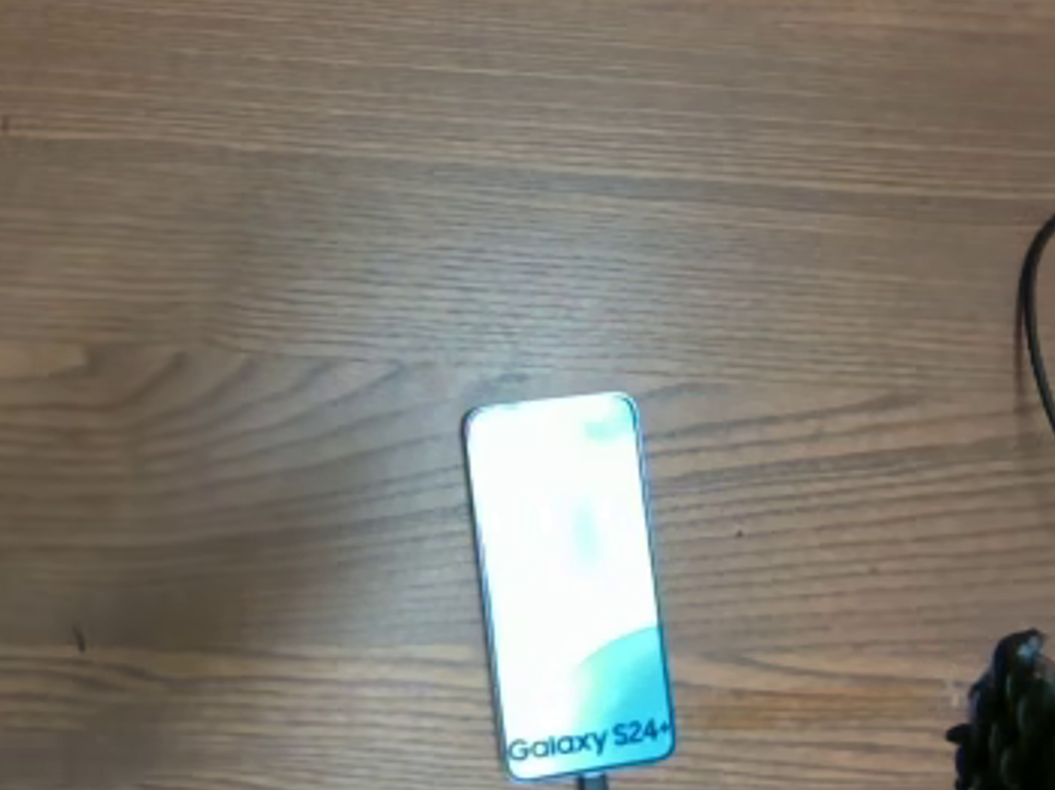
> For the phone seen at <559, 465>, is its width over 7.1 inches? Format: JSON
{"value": false}
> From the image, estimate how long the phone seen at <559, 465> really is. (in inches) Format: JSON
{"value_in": 6.2}
